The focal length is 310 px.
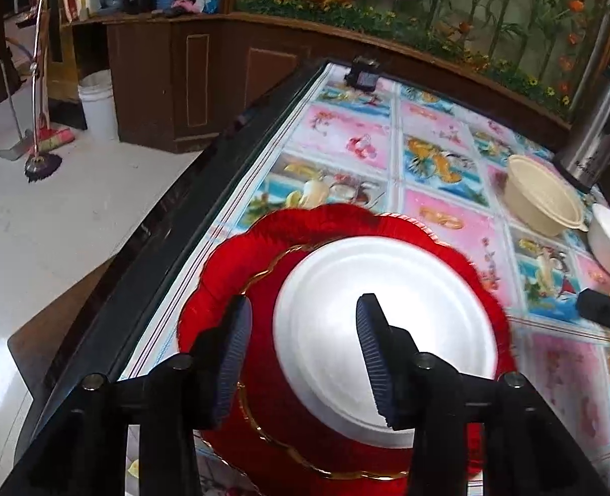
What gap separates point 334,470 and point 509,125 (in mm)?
799

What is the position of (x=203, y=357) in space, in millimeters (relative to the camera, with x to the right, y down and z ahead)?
(-29, 32, 83)

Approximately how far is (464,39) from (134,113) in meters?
1.654

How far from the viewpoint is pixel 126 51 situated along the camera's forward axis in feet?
3.549

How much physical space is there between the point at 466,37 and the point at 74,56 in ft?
6.891

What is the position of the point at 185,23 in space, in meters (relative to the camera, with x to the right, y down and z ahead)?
(-0.521, -0.956, 1.008)

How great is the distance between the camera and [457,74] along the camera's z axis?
1.045 m

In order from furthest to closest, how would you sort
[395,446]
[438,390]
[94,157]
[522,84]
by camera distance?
1. [94,157]
2. [522,84]
3. [395,446]
4. [438,390]

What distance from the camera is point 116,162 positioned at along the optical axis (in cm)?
136.6

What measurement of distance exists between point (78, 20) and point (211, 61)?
865 millimetres

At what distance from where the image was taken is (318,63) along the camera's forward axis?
1.932 feet

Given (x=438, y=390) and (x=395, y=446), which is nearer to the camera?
(x=438, y=390)

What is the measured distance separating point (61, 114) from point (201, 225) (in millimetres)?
2151

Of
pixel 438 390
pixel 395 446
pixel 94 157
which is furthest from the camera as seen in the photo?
pixel 94 157

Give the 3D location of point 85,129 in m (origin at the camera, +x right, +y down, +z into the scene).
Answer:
(-1.411, -0.727, 1.517)

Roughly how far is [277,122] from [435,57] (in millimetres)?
1117

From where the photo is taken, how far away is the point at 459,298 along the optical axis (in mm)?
181

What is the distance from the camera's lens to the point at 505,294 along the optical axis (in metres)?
0.254

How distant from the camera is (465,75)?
40.55 inches

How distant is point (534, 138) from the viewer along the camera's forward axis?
60.5 centimetres

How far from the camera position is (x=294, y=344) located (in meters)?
0.145

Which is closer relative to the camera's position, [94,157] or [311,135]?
[311,135]
